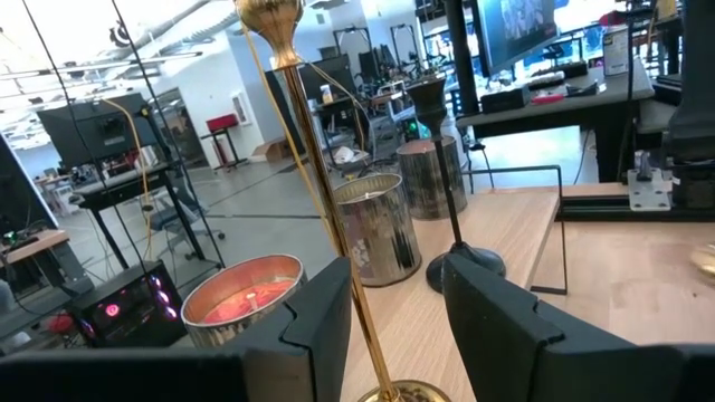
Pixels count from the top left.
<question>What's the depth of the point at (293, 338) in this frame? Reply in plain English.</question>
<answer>About 60 millimetres from the camera.</answer>
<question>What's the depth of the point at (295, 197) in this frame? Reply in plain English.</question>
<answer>About 4371 millimetres from the camera.</answer>
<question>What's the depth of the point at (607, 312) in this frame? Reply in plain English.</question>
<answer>About 433 millimetres from the camera.</answer>
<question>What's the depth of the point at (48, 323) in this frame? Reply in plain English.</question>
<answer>About 1951 millimetres from the camera.</answer>
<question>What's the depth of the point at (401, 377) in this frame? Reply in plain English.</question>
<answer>About 236 millimetres from the camera.</answer>
